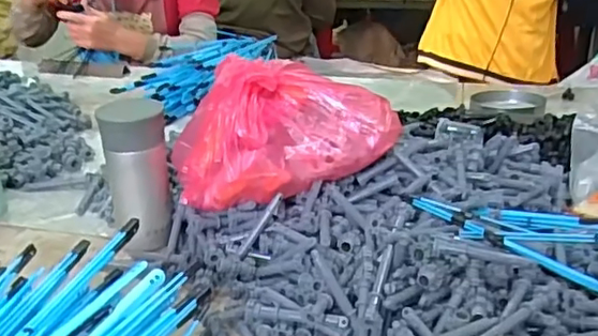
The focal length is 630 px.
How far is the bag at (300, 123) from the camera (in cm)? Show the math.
Opposite edges: (171, 160), (390, 104)
True size ≈ 26.3 cm
Apparent size = sqrt((390 - 171)^2 + (160 - 104)^2) = 226 px
Depth = focal length * true size / apparent size = 630 * 26.3 / 226 = 73.3 cm
